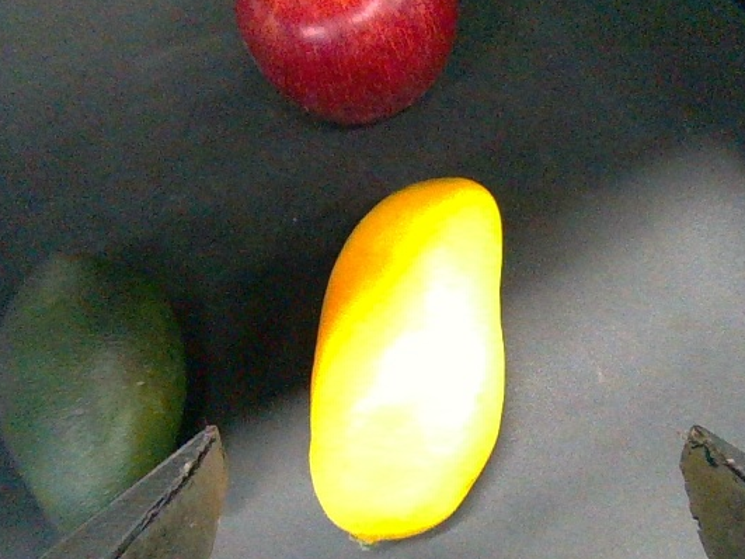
> If this photo were mirrored by mistake, on which side of the green fruit @ <87, 386> would the red apple appear, right or left?
left
> If a tool sweeps the red apple rightward in the camera image, does the red apple get closer to the green fruit @ <87, 386>?
no
